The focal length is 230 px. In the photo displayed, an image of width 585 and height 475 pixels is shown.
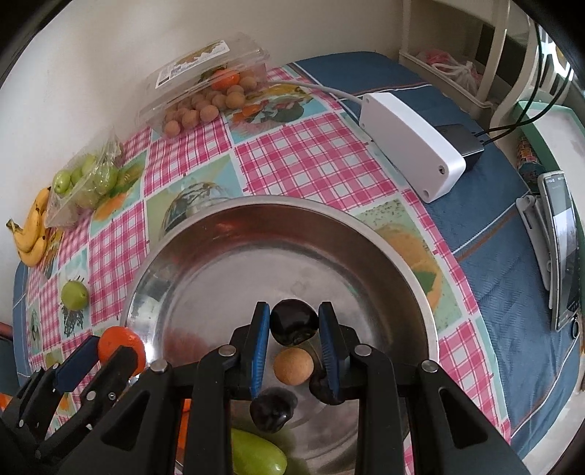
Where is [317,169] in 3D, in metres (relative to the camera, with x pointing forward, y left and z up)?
(0.199, -0.025, 0.076)

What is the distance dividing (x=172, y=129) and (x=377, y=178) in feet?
0.896

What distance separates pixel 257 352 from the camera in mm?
79

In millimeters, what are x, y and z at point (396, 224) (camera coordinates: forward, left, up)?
(171, -87, 22)

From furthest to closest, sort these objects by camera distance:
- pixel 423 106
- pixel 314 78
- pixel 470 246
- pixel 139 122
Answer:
1. pixel 314 78
2. pixel 423 106
3. pixel 139 122
4. pixel 470 246

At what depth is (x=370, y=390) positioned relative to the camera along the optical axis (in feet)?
0.186

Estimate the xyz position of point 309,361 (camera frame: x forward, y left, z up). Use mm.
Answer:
(129, -11, -70)

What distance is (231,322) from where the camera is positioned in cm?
16.4

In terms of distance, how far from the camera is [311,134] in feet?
0.705

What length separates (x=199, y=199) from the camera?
209mm

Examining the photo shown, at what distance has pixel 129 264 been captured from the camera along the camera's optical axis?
200 mm

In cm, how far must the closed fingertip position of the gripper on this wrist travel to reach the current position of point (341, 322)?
4.3

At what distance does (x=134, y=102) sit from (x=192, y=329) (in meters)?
0.388

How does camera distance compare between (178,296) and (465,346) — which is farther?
(178,296)

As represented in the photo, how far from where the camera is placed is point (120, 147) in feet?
0.835

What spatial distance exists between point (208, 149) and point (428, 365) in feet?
0.905

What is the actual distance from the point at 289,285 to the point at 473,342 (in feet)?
0.527

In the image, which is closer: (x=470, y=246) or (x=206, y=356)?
(x=206, y=356)

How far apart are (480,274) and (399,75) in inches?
12.97

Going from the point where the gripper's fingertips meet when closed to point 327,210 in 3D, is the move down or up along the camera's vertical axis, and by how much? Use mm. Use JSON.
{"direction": "up", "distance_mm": 63}

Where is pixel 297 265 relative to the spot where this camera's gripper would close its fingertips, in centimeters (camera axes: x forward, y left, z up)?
(3.9, -0.4, 2.6)

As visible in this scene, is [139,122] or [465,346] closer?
[465,346]

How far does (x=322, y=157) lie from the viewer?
0.665 ft

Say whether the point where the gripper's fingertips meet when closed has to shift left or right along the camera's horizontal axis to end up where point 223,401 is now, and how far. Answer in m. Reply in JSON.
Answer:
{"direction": "left", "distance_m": 0.021}

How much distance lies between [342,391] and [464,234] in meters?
0.177

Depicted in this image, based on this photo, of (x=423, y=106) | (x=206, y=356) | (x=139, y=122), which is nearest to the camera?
(x=206, y=356)

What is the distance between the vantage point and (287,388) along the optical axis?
142mm
